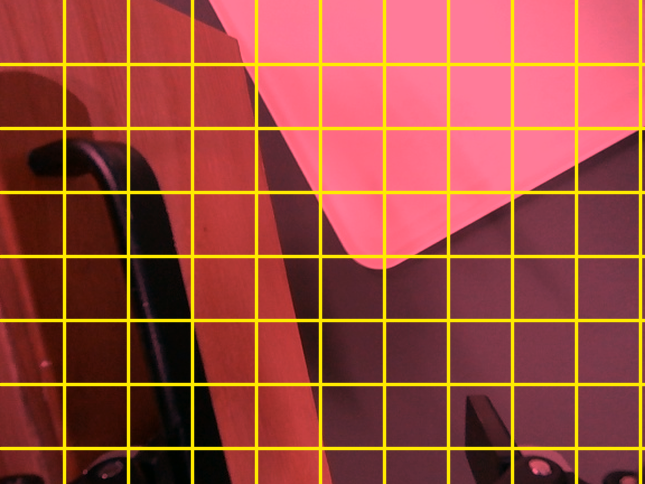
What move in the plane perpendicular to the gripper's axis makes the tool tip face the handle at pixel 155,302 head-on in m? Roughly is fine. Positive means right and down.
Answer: -0.04, -0.05
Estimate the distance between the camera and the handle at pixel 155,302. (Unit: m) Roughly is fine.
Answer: 0.11
